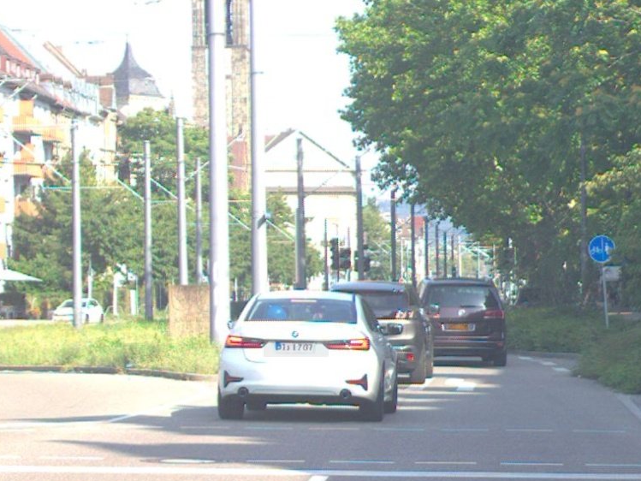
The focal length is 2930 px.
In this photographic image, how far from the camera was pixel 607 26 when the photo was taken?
67.0m

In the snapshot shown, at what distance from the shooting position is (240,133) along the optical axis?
4890cm

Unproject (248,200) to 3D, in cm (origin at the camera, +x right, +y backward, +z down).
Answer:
(-119, -4899, -65)

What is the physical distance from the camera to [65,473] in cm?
2228

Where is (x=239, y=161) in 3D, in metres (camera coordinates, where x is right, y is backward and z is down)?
(-1.34, -48.83, -1.30)

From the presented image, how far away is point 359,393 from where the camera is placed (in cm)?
3134

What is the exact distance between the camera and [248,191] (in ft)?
161

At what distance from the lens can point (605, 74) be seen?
2697 inches

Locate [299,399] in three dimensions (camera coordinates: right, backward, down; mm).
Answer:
(-229, -32334, 1738)

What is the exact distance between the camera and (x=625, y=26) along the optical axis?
67.0 m

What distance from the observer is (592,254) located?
6801 centimetres

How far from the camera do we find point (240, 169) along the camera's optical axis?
48886 millimetres
